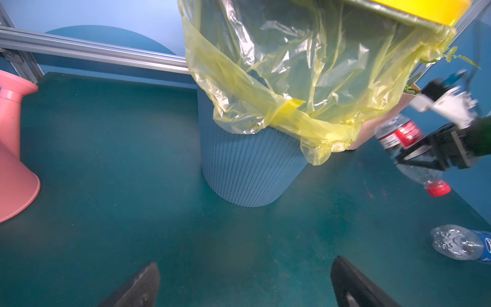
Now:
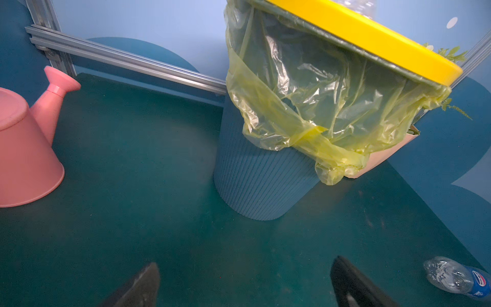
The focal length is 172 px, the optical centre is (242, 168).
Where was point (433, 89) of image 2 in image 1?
[432, 33]
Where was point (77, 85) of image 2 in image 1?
[33, 87]
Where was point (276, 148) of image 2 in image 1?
[252, 131]
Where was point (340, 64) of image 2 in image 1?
[311, 14]
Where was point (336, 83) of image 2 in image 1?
[309, 41]
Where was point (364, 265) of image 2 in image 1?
[365, 239]
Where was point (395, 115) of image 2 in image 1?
[388, 73]
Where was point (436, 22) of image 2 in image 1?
out of view
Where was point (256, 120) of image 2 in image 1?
[226, 101]
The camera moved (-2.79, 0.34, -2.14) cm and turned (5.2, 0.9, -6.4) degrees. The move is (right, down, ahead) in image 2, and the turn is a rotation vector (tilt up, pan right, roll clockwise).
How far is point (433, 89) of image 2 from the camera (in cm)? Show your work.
In image 1: (432, 33)
Lens distortion: small, but non-square pixels can throw off triangulation
Estimated depth ~ 14.8 cm
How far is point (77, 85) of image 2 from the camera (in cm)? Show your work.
In image 1: (33, 87)
Lens distortion: small
Corrected for the turn = (33, 87) rotated by (-5.2, -0.9, 6.4) degrees = (45, 82)
Disparity in x = 45 - 77 = -32 px
Pixels from centre = 45 - 242 = -197 px
Depth = (focal length * move right - pixels from centre * move ahead) / disparity = (172 * (-2.79) - (-197) * (-2.14)) / (-32) = (-479.88 - 421.58) / (-32) = -901.46 / (-32) = 28.2 cm
